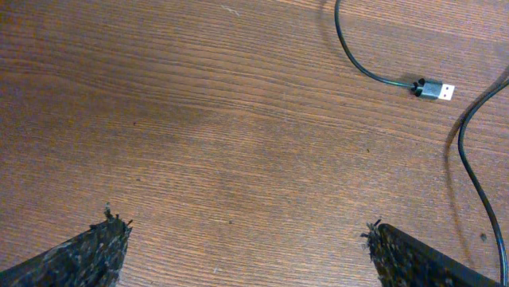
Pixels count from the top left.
How far ahead of your fingertips is the plug at pixel (430,90), counting only the way the gripper faces in centimetres? -> 13.7
up or down in the cam view to aim at the plug at pixel (430,90) -> up
If the gripper were to line up with the plug at pixel (430,90), would it shift left or right? -> right
